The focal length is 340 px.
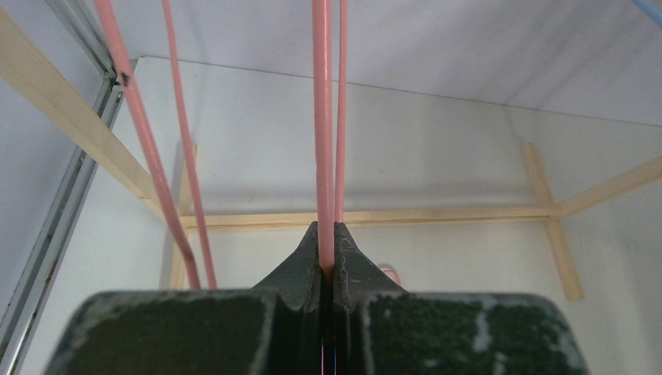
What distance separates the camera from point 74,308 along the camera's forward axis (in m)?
0.444

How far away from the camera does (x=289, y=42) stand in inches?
21.56

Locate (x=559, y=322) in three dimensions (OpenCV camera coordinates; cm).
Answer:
(2.2, 1.3, 3.2)

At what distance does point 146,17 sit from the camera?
0.519m

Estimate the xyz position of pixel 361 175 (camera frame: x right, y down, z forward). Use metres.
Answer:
(0.049, -0.023, 0.566)

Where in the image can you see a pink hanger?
(322, 141)

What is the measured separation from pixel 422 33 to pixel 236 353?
56.5 cm

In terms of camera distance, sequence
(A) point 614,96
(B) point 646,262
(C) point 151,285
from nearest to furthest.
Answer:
(C) point 151,285
(B) point 646,262
(A) point 614,96

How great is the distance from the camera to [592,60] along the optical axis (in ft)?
1.782

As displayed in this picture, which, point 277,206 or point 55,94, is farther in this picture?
point 277,206

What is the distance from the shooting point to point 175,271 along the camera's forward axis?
1.550 feet

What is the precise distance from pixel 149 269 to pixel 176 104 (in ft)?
0.900

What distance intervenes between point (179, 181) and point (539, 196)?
605 millimetres

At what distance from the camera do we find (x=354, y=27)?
1.674 feet

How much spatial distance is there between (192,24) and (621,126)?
2.746ft

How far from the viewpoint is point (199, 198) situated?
516 mm

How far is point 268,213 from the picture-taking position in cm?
52.3
